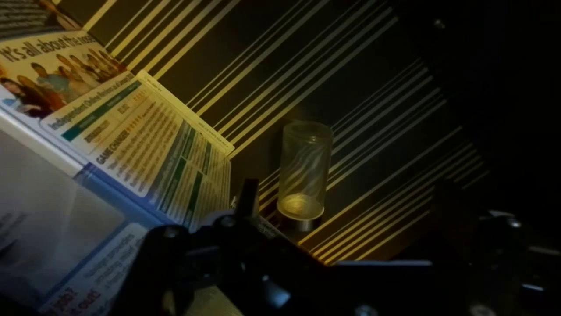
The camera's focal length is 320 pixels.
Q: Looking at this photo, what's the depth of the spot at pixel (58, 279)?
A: 164 millimeters
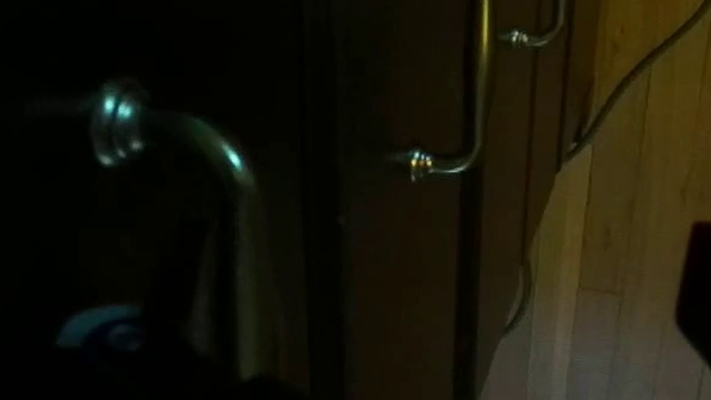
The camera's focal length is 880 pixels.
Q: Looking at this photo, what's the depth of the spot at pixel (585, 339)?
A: 1437 millimeters
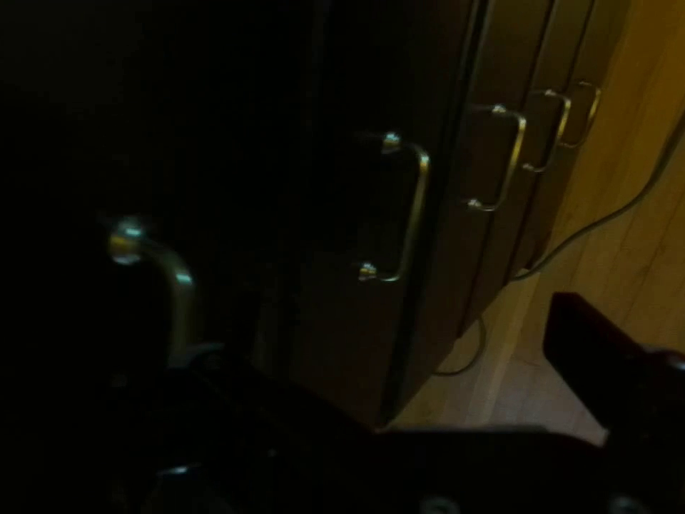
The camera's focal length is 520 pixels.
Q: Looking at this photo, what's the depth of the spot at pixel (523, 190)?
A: 771 millimeters
